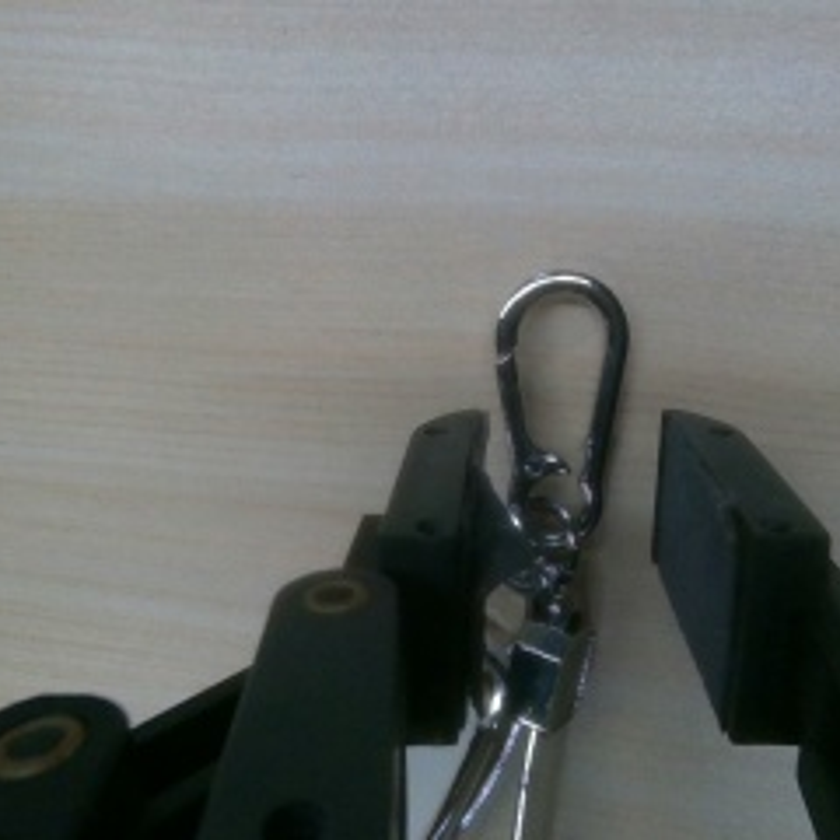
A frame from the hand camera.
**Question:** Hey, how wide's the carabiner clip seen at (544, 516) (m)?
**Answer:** ~0.018 metres.

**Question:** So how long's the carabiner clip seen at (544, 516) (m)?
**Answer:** ~0.046 metres.

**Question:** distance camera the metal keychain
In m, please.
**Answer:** ~0.122 metres.

